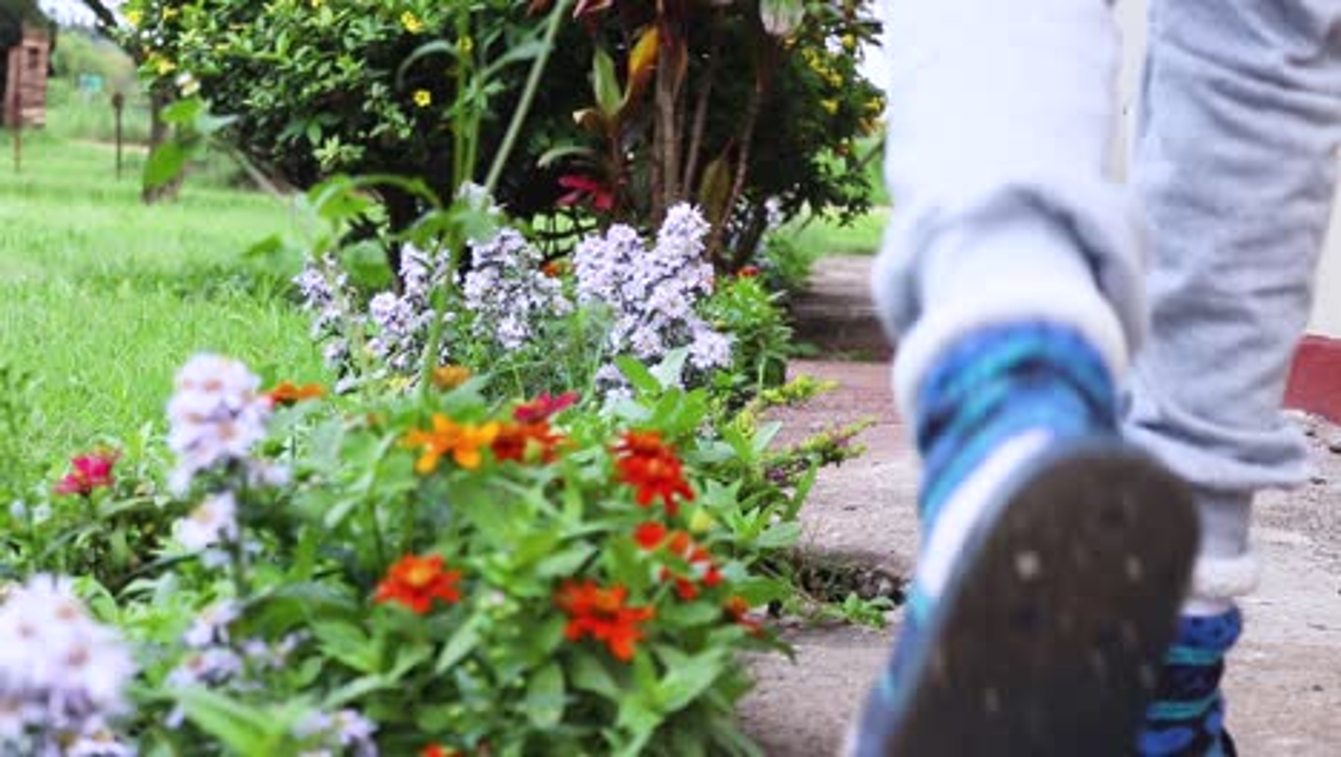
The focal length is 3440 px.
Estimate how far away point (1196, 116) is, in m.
1.880
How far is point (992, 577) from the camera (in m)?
1.578
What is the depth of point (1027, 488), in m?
1.580
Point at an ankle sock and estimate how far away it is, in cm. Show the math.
Location: (1007, 400)
Endpoints: (921, 448), (1096, 351)
Apparent size = √((1096 − 921)² + (448 − 351)²) = 200 px
Real size ≈ 9.5 cm
Distance from the camera = focal length × real size / apparent size = 3440 × 9.5 / 200 = 163.4 cm
